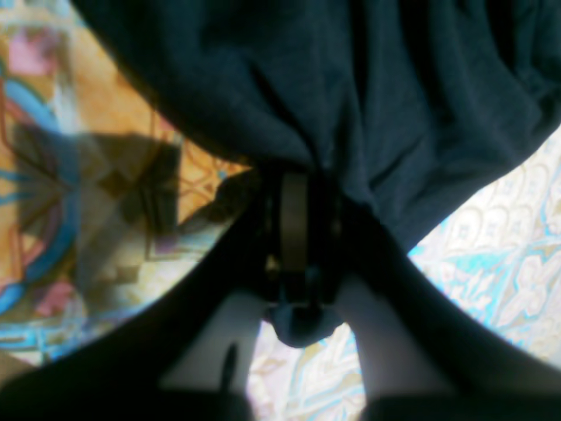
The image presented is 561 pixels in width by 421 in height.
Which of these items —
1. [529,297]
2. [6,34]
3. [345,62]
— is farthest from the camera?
[529,297]

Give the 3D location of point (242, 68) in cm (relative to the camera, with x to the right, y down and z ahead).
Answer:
(-1.1, -4.2, 9.7)

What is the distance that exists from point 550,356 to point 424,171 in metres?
0.360

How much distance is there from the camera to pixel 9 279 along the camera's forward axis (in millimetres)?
104

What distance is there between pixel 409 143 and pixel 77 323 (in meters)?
0.142

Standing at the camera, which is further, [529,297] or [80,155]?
[529,297]

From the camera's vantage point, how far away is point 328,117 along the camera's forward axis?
11.0 centimetres

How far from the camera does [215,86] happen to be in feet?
0.306

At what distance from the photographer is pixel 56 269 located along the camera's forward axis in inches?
4.24

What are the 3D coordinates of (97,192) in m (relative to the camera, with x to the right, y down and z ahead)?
(-0.057, -0.006, 0.104)

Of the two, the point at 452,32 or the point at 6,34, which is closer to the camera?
the point at 6,34

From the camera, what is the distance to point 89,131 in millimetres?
98

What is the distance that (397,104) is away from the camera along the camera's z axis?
0.122 m

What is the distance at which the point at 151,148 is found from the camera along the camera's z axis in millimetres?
106

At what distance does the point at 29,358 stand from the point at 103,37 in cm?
10.7

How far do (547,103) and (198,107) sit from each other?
15.6 cm

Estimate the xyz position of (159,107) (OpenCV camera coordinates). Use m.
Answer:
(-0.037, -0.032, 0.103)

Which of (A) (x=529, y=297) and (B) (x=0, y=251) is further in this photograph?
(A) (x=529, y=297)

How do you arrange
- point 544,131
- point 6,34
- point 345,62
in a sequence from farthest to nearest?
point 544,131, point 345,62, point 6,34

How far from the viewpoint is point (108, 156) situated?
10.2 centimetres

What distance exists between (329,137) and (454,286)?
155 millimetres

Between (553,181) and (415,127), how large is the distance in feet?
0.529

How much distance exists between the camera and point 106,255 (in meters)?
0.112
